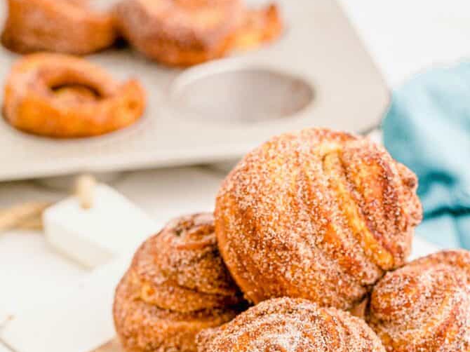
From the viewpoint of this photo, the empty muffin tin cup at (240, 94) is 81.7 centimeters away.
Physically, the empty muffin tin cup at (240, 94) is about 7.2 centimeters in length.
